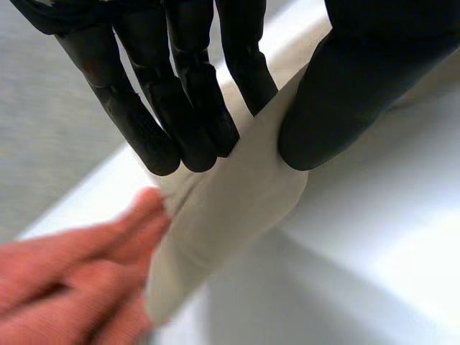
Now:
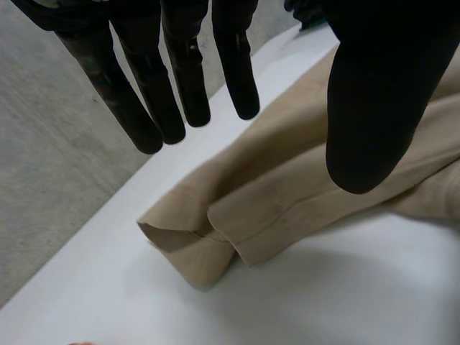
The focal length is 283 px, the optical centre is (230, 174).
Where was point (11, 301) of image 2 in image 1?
[94, 174]
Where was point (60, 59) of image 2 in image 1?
out of view
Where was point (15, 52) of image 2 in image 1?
out of view
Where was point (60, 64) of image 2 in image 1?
out of view
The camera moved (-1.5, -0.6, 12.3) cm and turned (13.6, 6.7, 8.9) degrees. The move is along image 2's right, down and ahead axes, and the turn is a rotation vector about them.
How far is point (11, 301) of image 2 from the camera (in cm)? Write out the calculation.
In image 1: (94, 174)
Lens distortion: small
With the camera's turn undone = (94, 174) rotated by (-13.6, -6.7, -8.9) degrees = (52, 271)
Disparity in x = 52 − 11 = 41 px
Pixels from centre = 52 − 230 = -178 px
Depth = (focal length × move right − pixels from centre × move ahead) ÷ disparity = (283 × (-1.5) − (-178) × 12.3) ÷ 41 = (-424.5 − (-2189.4)) ÷ 41 = 1764.9 ÷ 41 = 43.0 cm
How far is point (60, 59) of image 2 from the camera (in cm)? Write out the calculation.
In image 1: out of view, so can't triangulate
Estimated depth ≈ 48.8 cm
